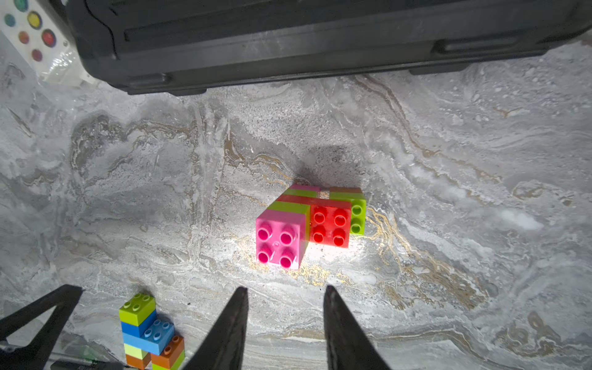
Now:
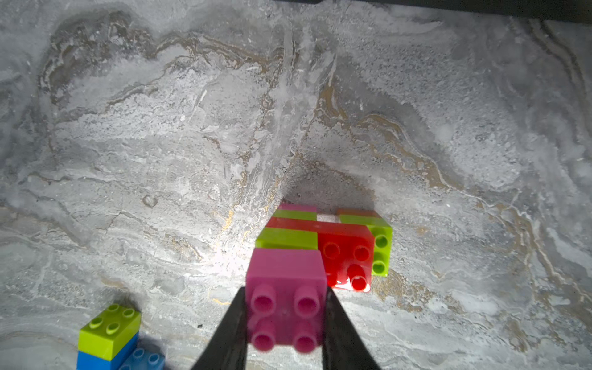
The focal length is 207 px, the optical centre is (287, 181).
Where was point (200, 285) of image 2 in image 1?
[183, 278]
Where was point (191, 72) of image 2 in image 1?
[147, 145]
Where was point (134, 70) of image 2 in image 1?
[117, 149]
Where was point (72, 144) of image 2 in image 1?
[95, 199]
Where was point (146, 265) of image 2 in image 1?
[150, 268]
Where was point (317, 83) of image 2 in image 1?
[221, 139]
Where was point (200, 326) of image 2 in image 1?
[189, 303]
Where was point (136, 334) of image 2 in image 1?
[154, 311]
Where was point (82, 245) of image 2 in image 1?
[114, 259]
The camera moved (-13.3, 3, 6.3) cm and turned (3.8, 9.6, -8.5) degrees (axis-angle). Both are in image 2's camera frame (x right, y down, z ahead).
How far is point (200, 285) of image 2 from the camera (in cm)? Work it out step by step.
Match in image 1: (183, 278)
Lens distortion: small, but non-square pixels can throw off triangulation
Depth by eye ≈ 19.5 cm
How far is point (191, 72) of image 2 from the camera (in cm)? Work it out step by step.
Match in image 1: (147, 145)
Lens distortion: small, but non-square pixels can throw off triangulation
Depth by eye ≈ 17.2 cm
